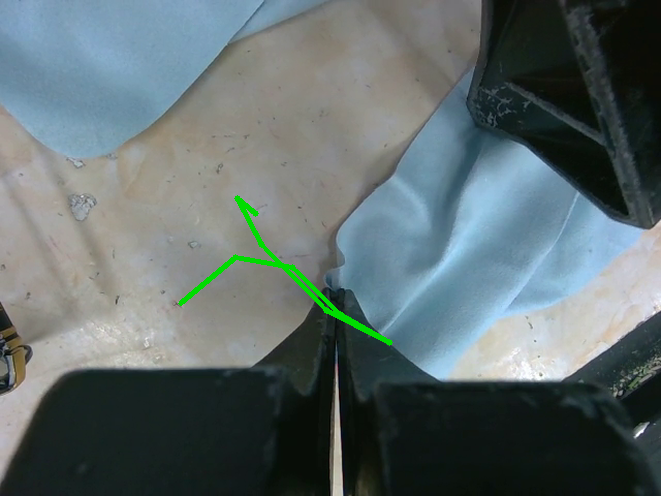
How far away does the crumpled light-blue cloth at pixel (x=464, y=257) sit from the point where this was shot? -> 0.154 m.
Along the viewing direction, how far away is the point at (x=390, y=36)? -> 0.145 m.
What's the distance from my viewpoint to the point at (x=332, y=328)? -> 0.106 m.
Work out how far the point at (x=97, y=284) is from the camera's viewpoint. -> 0.140 m.
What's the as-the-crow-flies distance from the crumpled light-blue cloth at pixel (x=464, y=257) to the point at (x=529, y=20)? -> 0.084 m.
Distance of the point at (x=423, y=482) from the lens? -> 0.029 m.
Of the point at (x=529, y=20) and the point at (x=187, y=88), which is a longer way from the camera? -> The point at (x=187, y=88).
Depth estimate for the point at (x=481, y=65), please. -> 0.117 m.
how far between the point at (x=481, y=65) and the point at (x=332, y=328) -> 0.087 m.
